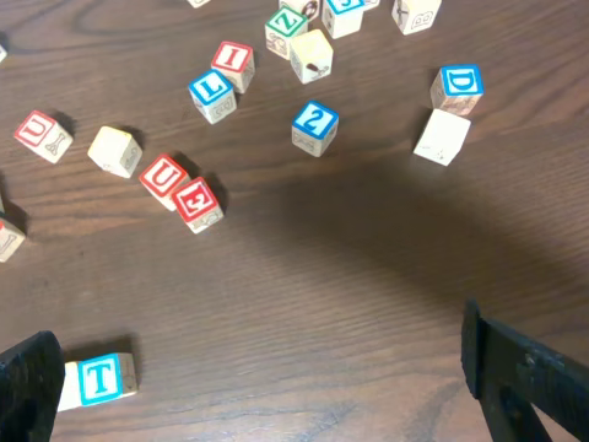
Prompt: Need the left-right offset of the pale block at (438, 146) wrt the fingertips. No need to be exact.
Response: Right: 15 centimetres

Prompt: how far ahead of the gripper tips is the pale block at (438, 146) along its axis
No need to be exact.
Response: 25 centimetres

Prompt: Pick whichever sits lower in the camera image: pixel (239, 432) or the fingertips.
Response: Pixel (239, 432)

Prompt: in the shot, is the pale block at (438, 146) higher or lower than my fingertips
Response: Higher

